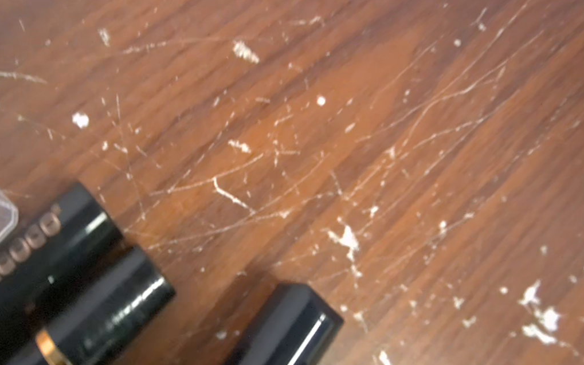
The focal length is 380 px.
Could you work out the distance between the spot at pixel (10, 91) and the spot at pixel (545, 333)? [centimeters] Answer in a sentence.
The real-world distance between the spot at pixel (10, 91) and the spot at pixel (545, 333) is approximately 18.9 cm.
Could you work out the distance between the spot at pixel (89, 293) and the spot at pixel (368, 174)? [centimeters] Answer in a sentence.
The real-world distance between the spot at pixel (89, 293) and the spot at pixel (368, 174) is approximately 9.5 cm.
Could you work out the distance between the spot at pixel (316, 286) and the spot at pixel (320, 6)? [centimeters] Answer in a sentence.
The real-world distance between the spot at pixel (316, 286) and the spot at pixel (320, 6) is approximately 9.4 cm.
